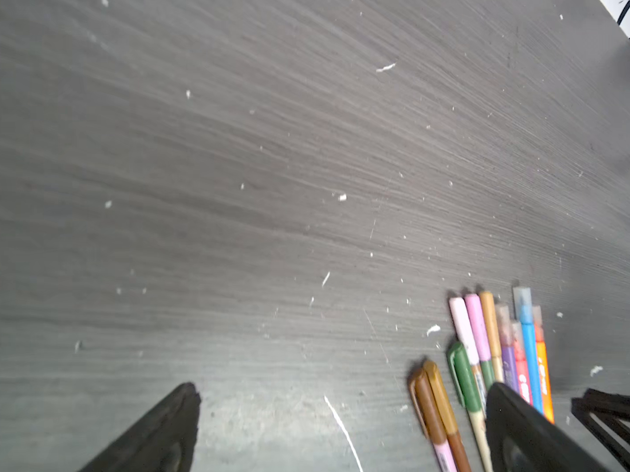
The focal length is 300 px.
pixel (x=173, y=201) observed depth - 175 mm
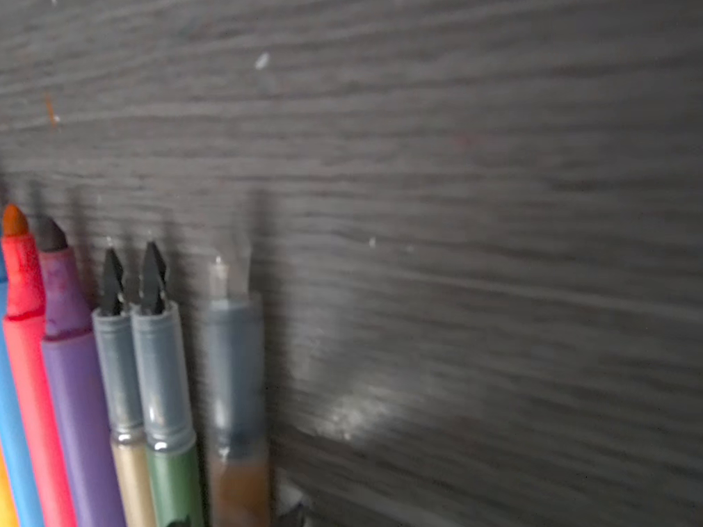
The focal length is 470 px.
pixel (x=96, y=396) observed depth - 102 mm
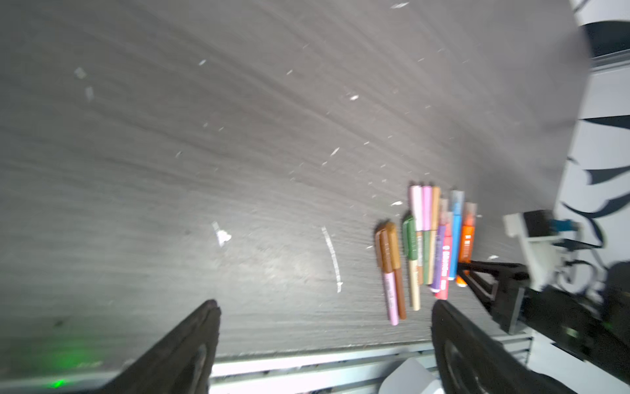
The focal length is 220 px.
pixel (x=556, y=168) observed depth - 554 mm
